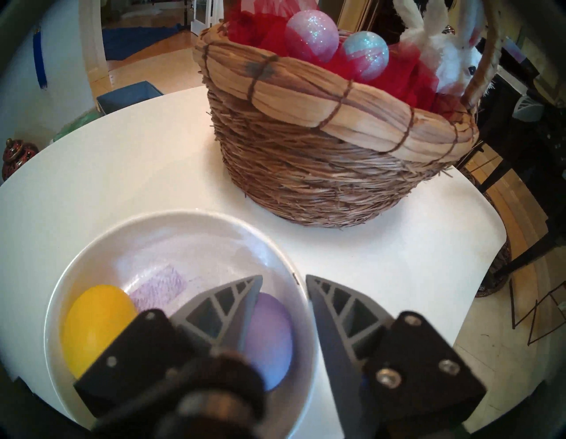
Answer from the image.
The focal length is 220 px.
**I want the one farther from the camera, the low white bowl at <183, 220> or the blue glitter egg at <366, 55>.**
the blue glitter egg

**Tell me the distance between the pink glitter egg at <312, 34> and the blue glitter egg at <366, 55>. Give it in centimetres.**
4.8 centimetres

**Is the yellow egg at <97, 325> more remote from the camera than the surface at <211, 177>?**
no

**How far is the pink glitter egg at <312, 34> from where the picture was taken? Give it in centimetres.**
12.5 centimetres

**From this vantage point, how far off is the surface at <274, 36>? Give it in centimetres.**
14.7 centimetres

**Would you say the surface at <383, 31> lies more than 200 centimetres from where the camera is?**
yes

